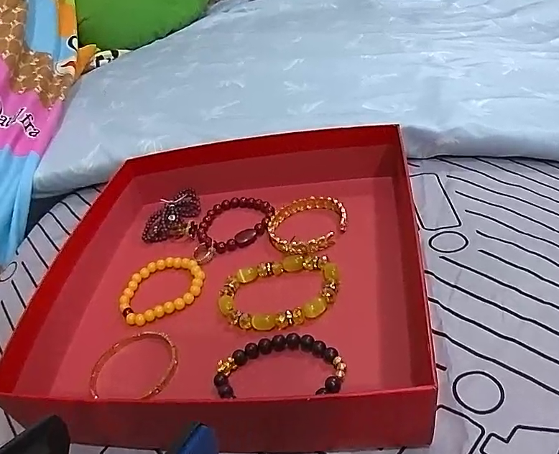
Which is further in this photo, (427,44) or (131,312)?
(427,44)

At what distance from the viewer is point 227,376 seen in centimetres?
23.4

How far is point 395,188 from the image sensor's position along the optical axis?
34.5 cm

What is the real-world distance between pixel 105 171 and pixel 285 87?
0.696 feet

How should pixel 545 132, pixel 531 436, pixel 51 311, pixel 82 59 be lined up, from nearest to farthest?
1. pixel 531 436
2. pixel 51 311
3. pixel 545 132
4. pixel 82 59

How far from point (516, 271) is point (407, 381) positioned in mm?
109

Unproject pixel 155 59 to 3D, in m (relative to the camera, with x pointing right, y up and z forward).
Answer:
(-0.239, 0.305, 0.758)

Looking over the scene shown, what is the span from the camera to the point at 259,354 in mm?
242

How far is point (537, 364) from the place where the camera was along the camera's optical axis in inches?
7.66

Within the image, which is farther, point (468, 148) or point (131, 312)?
point (468, 148)

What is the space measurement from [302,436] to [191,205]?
240 millimetres

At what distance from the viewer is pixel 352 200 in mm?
344

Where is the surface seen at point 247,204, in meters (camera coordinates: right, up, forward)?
(-0.026, 0.019, 0.365)

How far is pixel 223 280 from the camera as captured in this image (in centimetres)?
30.2

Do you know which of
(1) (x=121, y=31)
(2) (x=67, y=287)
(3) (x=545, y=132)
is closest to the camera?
(2) (x=67, y=287)

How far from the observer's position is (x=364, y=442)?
177mm

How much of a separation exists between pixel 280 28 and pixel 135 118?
377 millimetres

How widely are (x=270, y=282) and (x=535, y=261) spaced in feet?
0.57

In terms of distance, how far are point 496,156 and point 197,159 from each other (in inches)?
10.26

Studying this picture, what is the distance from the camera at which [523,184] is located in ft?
1.06

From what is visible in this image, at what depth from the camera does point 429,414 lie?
0.16m

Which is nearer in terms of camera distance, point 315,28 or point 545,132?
point 545,132

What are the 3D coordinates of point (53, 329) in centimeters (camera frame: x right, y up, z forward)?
(-15.9, -6.0, 27.2)
